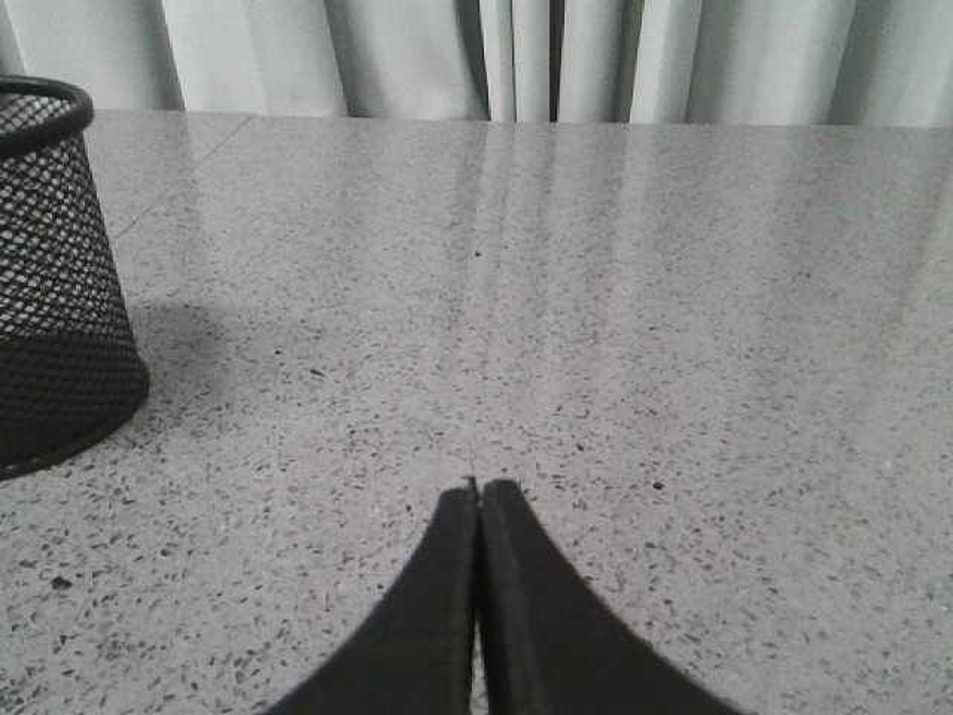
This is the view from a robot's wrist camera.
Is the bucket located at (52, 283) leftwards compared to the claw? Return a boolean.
True

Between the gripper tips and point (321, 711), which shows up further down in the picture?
Point (321, 711).

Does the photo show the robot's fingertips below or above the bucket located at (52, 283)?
Below.

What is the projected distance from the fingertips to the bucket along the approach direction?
Approx. 10.4cm.

